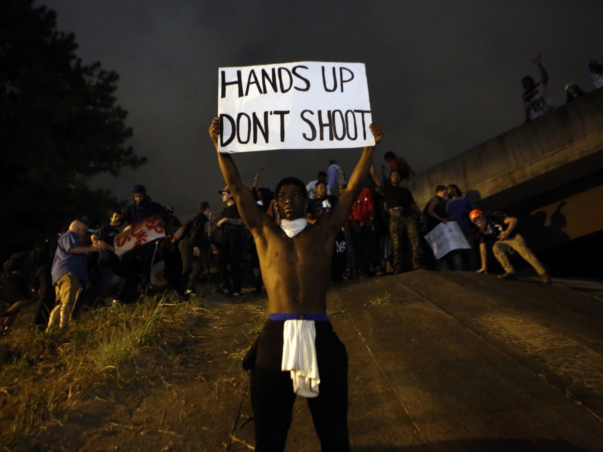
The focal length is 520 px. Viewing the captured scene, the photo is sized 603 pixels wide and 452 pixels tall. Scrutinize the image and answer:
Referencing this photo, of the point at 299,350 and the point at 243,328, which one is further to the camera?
the point at 243,328

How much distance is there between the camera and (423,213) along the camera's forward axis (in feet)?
30.9

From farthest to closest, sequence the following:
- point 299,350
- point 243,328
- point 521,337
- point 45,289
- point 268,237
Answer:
point 45,289
point 243,328
point 521,337
point 268,237
point 299,350

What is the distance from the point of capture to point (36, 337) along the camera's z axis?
6359 millimetres

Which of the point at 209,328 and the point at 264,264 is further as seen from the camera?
the point at 209,328

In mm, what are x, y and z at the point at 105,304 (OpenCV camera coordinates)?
(-2955, 1183, 7867)

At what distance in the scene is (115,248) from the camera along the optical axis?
7.54 meters

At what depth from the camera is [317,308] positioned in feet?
9.34

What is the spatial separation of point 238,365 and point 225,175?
2191mm

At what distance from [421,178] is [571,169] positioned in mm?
3189

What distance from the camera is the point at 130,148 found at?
15533 mm

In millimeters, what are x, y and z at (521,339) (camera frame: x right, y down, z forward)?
(2092, 1084, 4964)

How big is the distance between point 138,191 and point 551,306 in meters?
5.86

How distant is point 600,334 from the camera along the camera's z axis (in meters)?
5.23

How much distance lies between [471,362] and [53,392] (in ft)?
11.8

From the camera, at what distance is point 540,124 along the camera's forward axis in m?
10.9

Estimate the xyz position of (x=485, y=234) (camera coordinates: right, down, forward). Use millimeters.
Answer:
(2966, 143, 8394)

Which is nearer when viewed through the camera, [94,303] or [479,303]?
[479,303]

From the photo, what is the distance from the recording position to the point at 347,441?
2.56 metres

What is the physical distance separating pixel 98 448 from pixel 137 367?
3.92 feet

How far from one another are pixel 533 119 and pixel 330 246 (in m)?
9.63

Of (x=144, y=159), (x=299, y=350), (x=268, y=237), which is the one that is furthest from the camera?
(x=144, y=159)

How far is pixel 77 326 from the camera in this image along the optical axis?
21.4 ft
